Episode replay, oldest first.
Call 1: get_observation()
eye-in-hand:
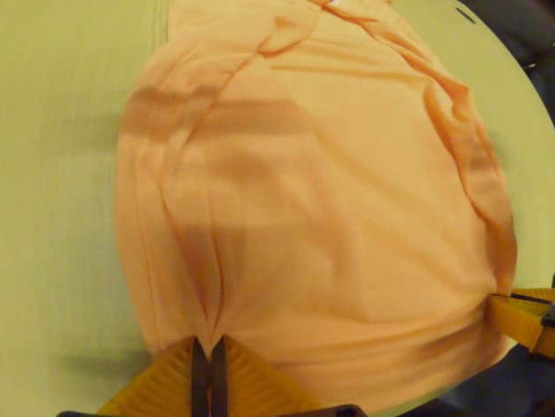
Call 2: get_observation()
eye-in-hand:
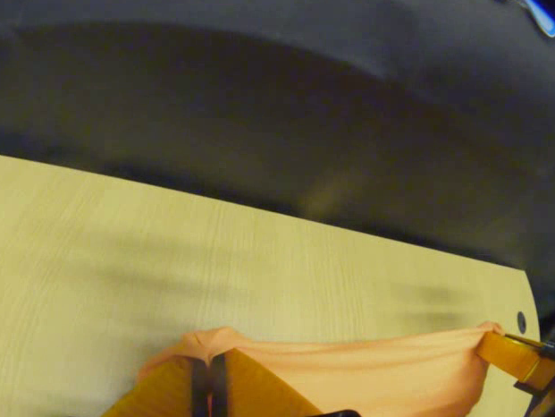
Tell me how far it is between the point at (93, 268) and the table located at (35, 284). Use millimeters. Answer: about 55mm
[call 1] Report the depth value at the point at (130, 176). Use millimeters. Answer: about 125mm
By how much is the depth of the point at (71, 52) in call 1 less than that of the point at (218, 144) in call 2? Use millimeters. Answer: 108mm
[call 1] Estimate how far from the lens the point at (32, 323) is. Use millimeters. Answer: about 99mm
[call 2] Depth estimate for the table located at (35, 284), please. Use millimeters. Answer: about 161mm
